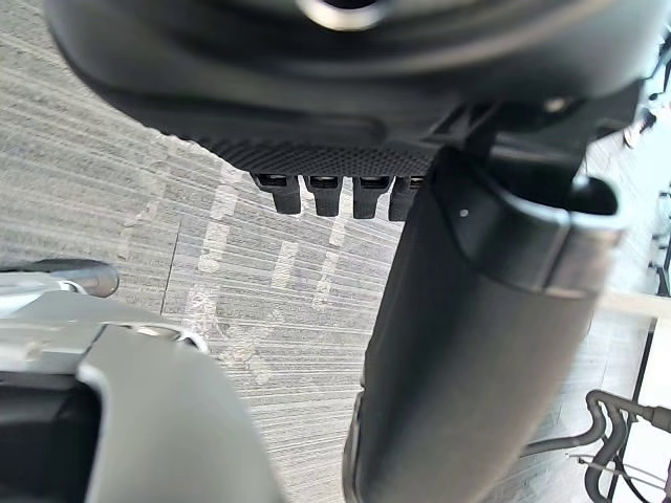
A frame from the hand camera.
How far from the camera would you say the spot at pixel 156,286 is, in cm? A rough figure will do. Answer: 55 cm.
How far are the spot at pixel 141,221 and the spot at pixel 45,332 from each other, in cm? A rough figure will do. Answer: 46 cm.
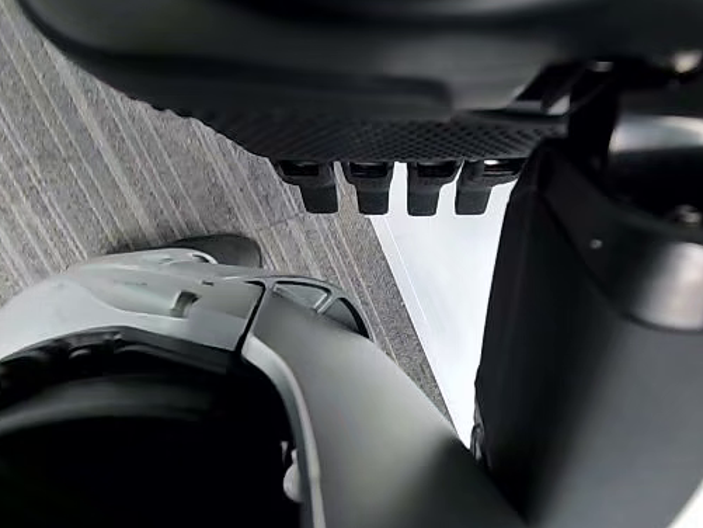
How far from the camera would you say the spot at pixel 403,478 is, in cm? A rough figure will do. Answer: 6 cm.
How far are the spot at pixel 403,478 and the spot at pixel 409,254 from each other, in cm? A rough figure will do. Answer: 48 cm.
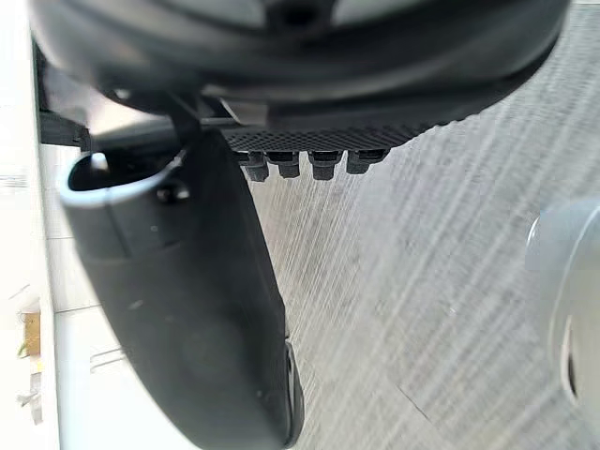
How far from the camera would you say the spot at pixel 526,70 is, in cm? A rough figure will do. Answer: 7 cm.
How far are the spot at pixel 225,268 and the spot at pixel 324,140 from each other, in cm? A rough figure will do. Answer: 5 cm.
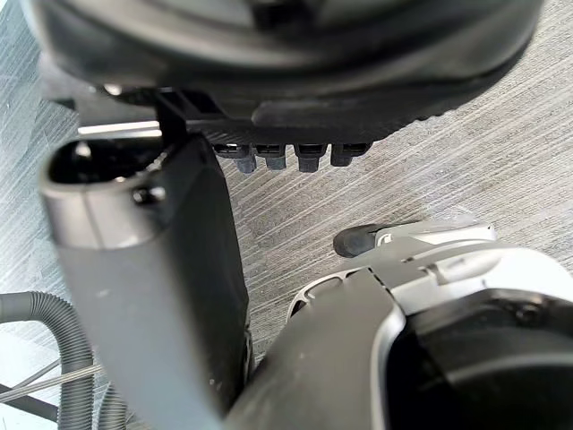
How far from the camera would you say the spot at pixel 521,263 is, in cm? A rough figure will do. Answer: 8 cm.
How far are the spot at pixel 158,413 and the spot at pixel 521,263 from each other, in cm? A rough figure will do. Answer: 10 cm.
